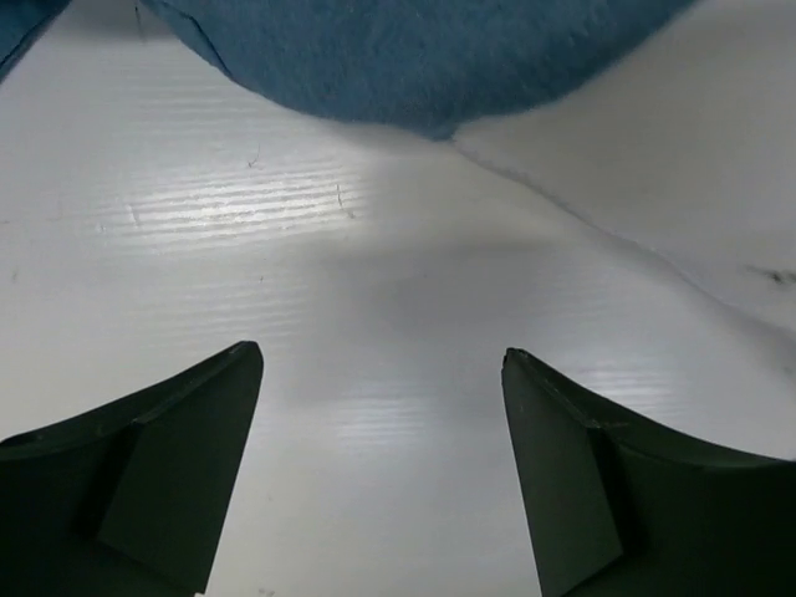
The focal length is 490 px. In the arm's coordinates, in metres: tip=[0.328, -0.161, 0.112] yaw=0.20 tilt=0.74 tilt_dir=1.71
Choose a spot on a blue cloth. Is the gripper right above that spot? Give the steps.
Blue cloth: at (23, 25)
Where the gripper would land: (377, 310)
Offset right in the image ≈ -0.146 m
Offset up in the image ≈ 0.122 m
Image right, in the arm's axes = (cos(yaw), sin(yaw)) = (cos(0.20), sin(0.20)) = (0.980, 0.199)
Image up, in the arm's axes = (-sin(yaw), cos(yaw)) = (-0.199, 0.980)
Move = offset right × image right + offset up × image up = -0.146 × (0.980, 0.199) + 0.122 × (-0.199, 0.980) = (-0.167, 0.091) m
Target = tip + move = (0.328, -0.161) + (-0.167, 0.091) = (0.161, -0.070) m
Distance to move = √((-0.167)² + 0.091²) = 0.190 m
Lined up (within 0.02 m)? 0.190 ≥ 0.02, so no
